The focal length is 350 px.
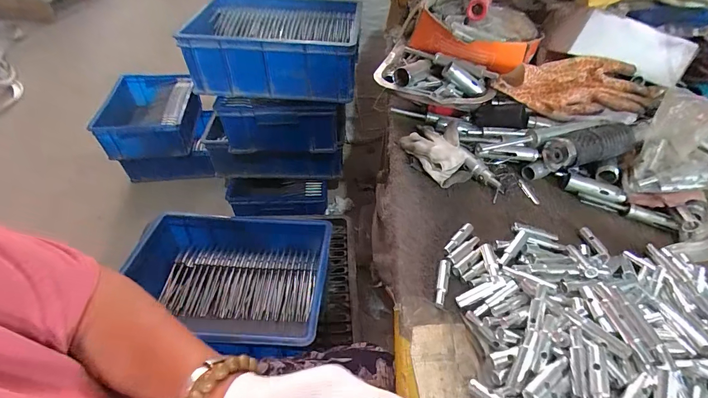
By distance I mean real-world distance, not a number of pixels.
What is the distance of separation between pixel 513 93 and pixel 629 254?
0.263 meters

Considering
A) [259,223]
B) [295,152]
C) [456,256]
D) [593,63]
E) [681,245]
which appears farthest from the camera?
[295,152]

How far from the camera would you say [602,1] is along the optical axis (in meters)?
0.499

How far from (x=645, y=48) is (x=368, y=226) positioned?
74.9 cm

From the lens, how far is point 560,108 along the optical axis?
497mm

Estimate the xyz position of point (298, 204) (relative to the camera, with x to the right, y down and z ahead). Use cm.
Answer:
(-16.8, 1.6, 104.7)

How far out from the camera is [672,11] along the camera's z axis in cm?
48.0

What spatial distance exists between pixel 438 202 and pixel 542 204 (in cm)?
14.3

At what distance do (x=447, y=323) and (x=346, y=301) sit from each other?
0.388 metres

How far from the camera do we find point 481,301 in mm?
337

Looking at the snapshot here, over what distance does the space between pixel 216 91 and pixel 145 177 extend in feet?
1.866

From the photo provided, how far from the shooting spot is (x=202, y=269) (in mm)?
693

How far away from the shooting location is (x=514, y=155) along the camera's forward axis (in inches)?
18.65

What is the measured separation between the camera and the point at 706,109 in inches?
16.77

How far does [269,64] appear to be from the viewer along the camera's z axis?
79.6 centimetres

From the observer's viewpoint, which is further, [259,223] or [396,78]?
[259,223]

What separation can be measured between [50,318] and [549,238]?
0.483m

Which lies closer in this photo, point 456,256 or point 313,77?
point 456,256

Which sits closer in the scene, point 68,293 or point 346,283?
point 68,293

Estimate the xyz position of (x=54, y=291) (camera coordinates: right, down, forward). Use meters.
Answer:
(-0.233, 0.072, 0.272)

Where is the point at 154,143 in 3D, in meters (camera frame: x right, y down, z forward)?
(-0.619, -0.172, 1.080)

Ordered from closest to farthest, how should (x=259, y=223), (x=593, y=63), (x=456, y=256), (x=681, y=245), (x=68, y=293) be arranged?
(x=68, y=293), (x=456, y=256), (x=681, y=245), (x=593, y=63), (x=259, y=223)

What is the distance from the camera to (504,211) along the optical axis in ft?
1.449
